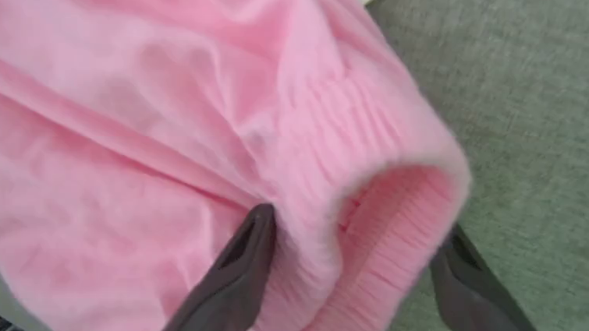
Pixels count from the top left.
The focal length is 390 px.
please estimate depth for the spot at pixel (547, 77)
Roughly 3.4 inches.
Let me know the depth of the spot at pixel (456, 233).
Roughly 3.4 inches.
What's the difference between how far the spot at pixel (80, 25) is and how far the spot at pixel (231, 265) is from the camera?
Roughly 1.1 inches.
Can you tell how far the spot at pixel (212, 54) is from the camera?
Roughly 3.8 inches.
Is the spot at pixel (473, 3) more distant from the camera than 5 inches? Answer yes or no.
No.
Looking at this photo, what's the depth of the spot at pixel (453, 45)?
Roughly 3.7 inches.
